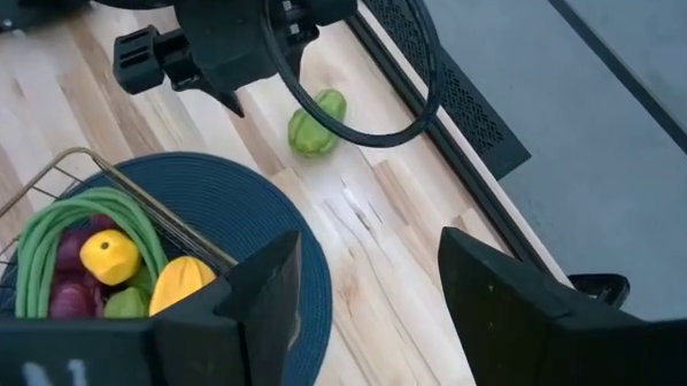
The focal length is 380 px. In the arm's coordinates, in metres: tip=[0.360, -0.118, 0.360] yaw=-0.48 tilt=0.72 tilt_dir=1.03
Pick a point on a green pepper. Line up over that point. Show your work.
Green pepper: at (311, 139)
Where the gripper would land: (326, 302)
Error right in the image ≈ -0.023 m
Error up in the image ≈ 0.187 m
Image right, in the arm's axes = (cos(yaw), sin(yaw)) = (cos(-0.48), sin(-0.48)) = (0.887, -0.462)
Image up, in the arm's axes = (-sin(yaw), cos(yaw)) = (0.462, 0.887)
Move = error right × image right + error up × image up = -0.023 × (0.887, -0.462) + 0.187 × (0.462, 0.887) = (0.066, 0.176) m
Goal = tip + move = (0.360, -0.118) + (0.066, 0.176) = (0.426, 0.058) m
Distance to move = √(0.066² + 0.176²) = 0.188 m
Lined up before the move (within 0.02 m)? 0.188 ≥ 0.02, so no
